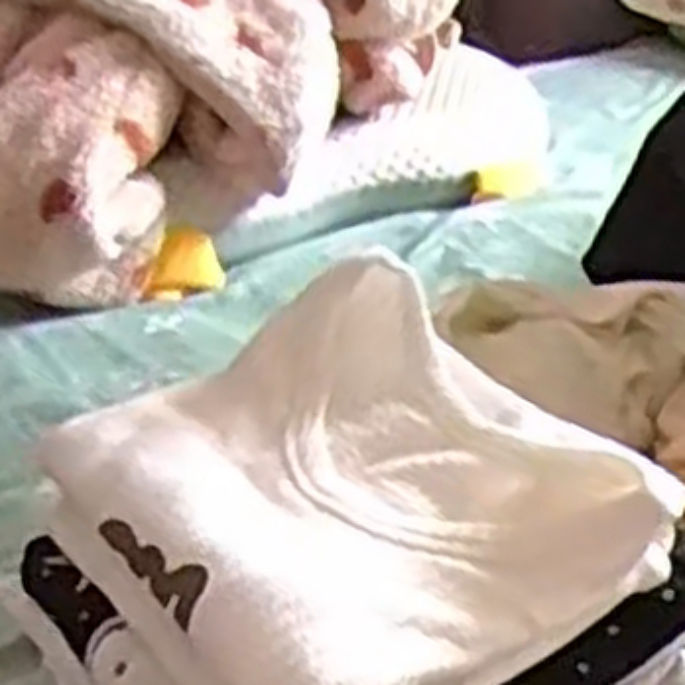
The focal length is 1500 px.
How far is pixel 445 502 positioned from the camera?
50.9cm

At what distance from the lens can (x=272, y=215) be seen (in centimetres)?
117.5

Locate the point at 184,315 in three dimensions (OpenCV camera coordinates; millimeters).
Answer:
(-117, -19, 1114)

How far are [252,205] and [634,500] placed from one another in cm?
74.0

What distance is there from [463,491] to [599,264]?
33.5 centimetres

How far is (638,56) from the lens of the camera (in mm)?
1738

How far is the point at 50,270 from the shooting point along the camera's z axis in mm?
1060

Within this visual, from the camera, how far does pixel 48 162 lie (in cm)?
105.9

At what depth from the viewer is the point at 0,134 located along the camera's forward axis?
42.05 inches

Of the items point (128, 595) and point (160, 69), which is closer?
point (128, 595)

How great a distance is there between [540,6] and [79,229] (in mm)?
887

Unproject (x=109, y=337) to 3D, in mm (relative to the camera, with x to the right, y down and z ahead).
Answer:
(-168, -3, 1088)

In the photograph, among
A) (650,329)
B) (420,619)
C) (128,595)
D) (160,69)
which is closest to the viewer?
(420,619)

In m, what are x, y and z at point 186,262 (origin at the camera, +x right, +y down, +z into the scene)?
(-0.117, -0.059, 1.133)

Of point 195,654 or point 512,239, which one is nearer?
point 195,654

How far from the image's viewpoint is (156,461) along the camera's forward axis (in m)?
0.527

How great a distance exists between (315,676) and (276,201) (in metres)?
0.768

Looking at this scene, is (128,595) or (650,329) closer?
(128,595)

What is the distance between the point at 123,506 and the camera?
510 mm

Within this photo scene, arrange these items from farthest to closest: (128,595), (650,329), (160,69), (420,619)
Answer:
(160,69) → (650,329) → (128,595) → (420,619)

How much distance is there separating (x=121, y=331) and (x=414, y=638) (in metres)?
0.675

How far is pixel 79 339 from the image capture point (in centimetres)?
105.8

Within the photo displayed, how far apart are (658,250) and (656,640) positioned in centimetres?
34.0
